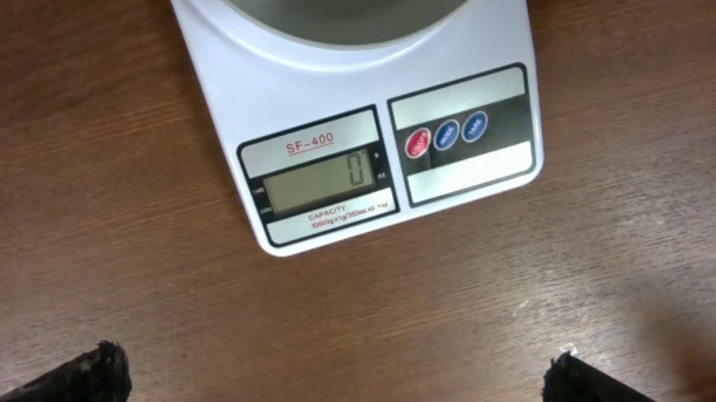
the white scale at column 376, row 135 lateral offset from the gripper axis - right: 1.5cm
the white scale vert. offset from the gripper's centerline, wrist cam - up: 1.4cm
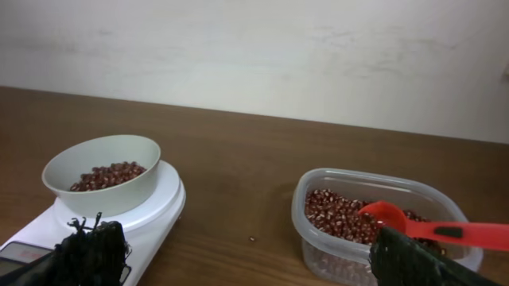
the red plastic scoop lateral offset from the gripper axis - right: 18.4cm
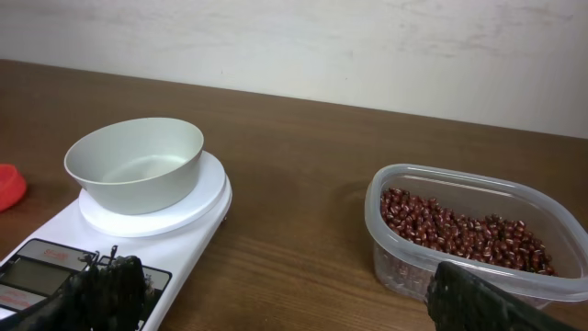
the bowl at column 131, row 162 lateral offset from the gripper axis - left: 17.9cm
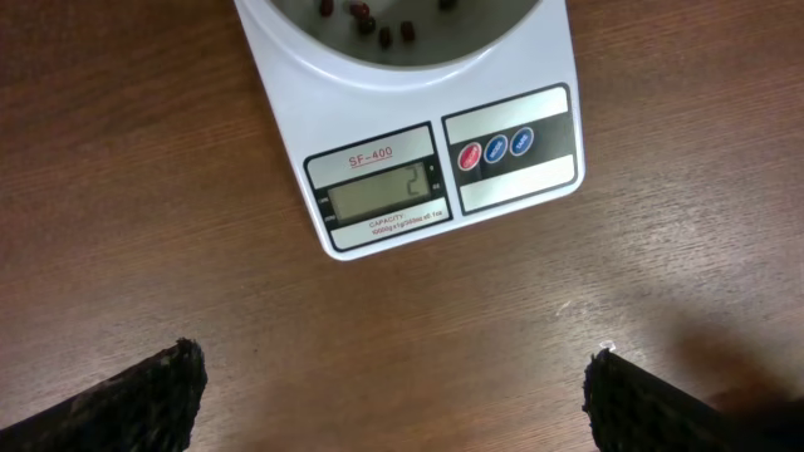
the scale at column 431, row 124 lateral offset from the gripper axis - right: 1.5cm
